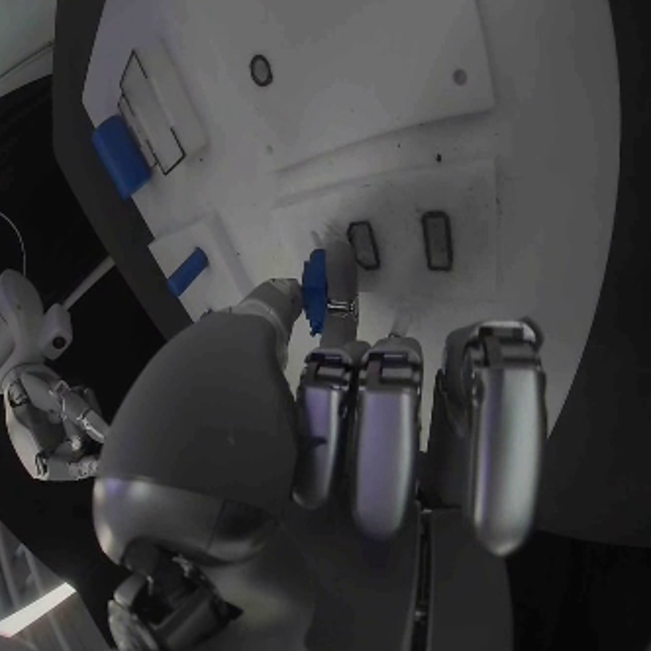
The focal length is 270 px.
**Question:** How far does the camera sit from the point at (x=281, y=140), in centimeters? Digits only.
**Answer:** 11.9

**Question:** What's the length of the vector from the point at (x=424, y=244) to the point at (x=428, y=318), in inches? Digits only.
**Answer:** 1.9

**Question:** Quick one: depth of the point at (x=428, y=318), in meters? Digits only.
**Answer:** 0.153

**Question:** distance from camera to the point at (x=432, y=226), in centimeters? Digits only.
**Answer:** 10.9

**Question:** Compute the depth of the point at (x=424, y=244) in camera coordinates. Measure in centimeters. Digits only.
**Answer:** 11.6

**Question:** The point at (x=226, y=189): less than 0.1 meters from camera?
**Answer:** Nope

